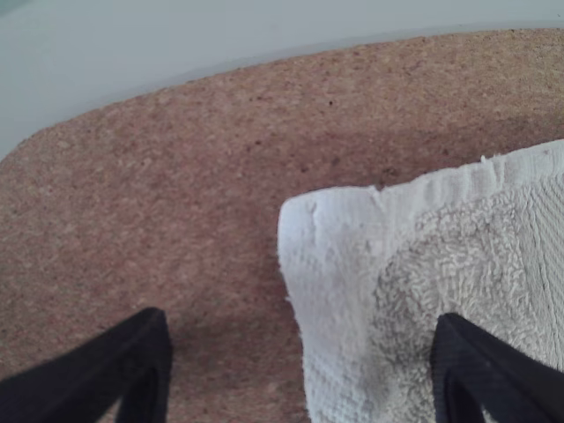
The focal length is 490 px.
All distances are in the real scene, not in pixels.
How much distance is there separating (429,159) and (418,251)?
22 mm

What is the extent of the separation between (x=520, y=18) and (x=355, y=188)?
0.076m

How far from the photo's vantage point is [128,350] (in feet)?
0.234

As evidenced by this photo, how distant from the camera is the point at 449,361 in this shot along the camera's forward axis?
0.086 m

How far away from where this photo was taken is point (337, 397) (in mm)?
105

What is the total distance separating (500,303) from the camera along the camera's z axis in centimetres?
11.1

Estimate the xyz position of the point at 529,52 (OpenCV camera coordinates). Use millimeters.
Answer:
(65, -48, 118)

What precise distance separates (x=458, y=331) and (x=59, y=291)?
9.0 cm

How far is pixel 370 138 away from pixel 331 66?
20mm

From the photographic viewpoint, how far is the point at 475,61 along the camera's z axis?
11.6cm

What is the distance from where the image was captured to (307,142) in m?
0.111

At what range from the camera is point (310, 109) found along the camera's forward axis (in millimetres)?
112

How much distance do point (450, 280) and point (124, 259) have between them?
77 millimetres

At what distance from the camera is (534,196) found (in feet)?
0.372

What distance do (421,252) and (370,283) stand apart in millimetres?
15

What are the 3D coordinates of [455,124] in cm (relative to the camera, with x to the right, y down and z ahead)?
(3.8, -2.4, 11.4)

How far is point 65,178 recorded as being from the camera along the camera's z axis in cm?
10.5

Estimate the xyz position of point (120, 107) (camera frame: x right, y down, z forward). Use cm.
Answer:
(-4.5, -2.8, 10.8)
